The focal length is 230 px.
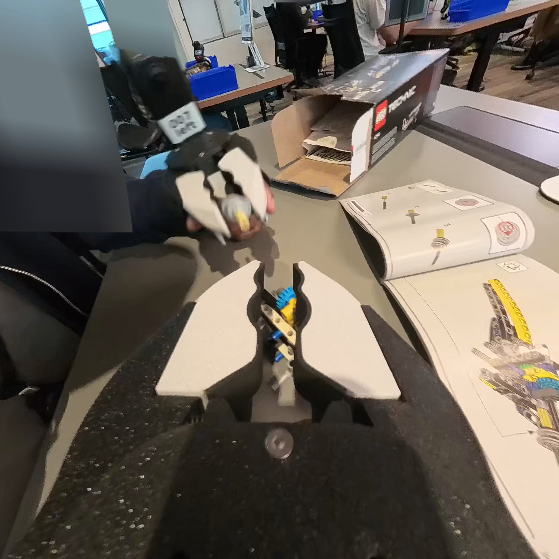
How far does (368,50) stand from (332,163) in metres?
2.08

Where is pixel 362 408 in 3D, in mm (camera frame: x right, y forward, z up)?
(22, 62, -34)

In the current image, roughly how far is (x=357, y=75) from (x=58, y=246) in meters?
0.52

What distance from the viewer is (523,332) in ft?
0.55

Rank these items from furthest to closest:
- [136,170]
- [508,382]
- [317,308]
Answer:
[136,170] > [508,382] > [317,308]

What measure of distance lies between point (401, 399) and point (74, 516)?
7.2 cm

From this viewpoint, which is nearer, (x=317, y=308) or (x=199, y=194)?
(x=317, y=308)

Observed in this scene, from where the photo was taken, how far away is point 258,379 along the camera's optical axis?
0.258 ft

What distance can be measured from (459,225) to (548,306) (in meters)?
0.09

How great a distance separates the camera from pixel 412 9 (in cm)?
137.2

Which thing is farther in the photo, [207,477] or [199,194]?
[199,194]

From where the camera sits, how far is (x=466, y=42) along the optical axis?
3.48 meters

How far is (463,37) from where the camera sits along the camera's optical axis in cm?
346.3

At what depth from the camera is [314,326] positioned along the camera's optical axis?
84mm

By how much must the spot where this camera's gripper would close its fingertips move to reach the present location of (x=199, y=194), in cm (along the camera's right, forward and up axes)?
(-6.7, 5.4, 6.3)

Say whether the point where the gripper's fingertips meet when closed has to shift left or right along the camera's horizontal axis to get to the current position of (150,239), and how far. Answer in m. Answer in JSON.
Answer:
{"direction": "left", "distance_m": 0.188}

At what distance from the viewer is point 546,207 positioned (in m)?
0.26

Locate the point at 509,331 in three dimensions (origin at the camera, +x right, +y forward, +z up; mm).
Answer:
(167, 170, -38)

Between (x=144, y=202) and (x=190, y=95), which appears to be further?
(x=144, y=202)

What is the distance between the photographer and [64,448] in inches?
7.54

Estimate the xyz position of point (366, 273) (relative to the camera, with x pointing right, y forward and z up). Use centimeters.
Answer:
(9.3, 24.9, 0.6)

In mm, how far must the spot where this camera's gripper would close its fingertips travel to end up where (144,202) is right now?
261

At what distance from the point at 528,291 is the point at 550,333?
36 mm

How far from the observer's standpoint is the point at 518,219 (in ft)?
0.67

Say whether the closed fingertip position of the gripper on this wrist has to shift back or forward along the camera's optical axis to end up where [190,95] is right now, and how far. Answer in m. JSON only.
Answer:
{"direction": "forward", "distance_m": 0.077}

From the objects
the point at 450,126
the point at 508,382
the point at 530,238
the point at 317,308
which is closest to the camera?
the point at 317,308

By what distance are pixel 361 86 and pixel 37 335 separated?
0.52 meters
